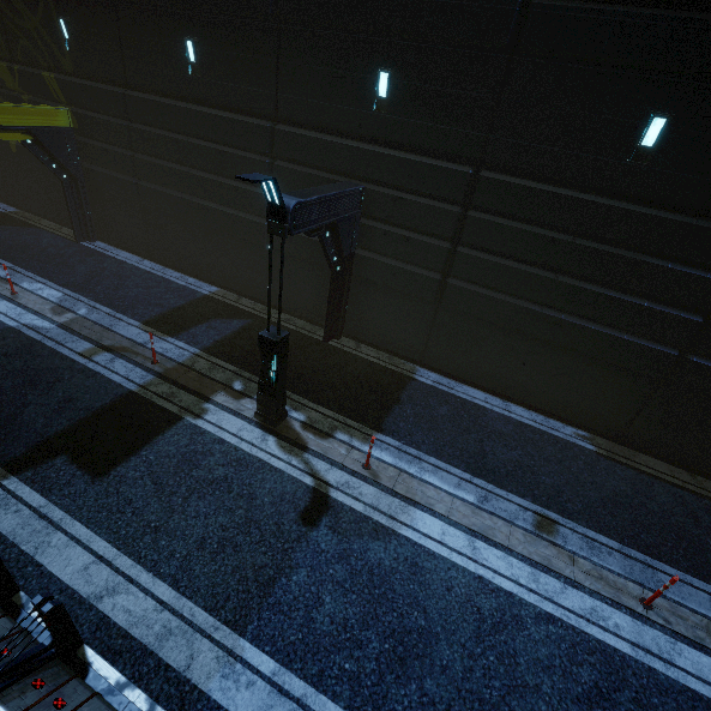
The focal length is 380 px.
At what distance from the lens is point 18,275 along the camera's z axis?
528 inches

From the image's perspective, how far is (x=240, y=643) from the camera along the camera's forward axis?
5748 mm

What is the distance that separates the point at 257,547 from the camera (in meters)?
6.93

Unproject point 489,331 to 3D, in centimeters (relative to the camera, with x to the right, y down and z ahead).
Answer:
(390, -70, 1104)

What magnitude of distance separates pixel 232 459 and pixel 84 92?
14.2m

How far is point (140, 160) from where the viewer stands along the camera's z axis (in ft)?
44.8

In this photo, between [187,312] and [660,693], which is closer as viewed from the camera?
[660,693]

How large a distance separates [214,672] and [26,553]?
3641 mm

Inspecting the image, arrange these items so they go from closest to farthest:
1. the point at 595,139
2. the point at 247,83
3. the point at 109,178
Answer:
1. the point at 595,139
2. the point at 247,83
3. the point at 109,178

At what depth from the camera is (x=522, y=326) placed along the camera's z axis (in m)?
10.4

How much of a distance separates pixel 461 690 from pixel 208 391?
7929 mm

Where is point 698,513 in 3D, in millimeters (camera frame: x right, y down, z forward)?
(8156, 3759, 9051)

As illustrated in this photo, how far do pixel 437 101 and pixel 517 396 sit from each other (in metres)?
8.30

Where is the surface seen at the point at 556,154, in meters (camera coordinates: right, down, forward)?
(4.55, -4.54, 8.48)

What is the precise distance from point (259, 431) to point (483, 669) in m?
6.15

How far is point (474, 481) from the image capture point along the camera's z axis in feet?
29.1

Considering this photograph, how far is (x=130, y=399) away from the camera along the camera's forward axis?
9389 millimetres

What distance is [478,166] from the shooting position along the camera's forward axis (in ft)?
31.0

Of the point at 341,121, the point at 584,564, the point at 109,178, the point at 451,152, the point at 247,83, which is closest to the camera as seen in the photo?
the point at 584,564

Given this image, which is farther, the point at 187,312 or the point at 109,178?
the point at 109,178

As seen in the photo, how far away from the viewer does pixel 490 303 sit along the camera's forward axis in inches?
411

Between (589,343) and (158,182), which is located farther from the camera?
(158,182)

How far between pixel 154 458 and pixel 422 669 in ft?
20.5
